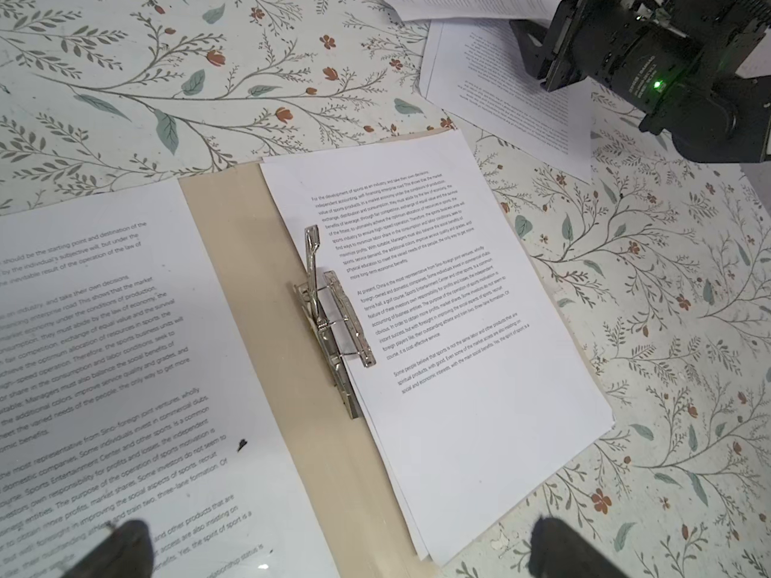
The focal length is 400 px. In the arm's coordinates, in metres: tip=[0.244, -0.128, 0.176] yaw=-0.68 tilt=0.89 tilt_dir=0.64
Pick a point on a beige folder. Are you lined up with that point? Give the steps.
Beige folder: at (252, 250)
Spot straight below the gripper: (263, 511)
Error right in the image ≈ -0.020 m
Error up in the image ≈ 0.164 m
Image right, in the arm's axes = (cos(yaw), sin(yaw)) = (cos(-0.68), sin(-0.68)) = (0.778, -0.629)
Image up, in the arm's axes = (-sin(yaw), cos(yaw)) = (0.629, 0.778)
Move = error right * image right + error up * image up = -0.020 * (0.778, -0.629) + 0.164 * (0.629, 0.778) = (0.088, 0.140) m
Goal = tip + move = (0.244, -0.128) + (0.088, 0.140) = (0.332, 0.012) m
Distance to move = sqrt(0.088^2 + 0.140^2) = 0.165 m
Lined up (within 0.02 m)? 0.165 >= 0.02, so no
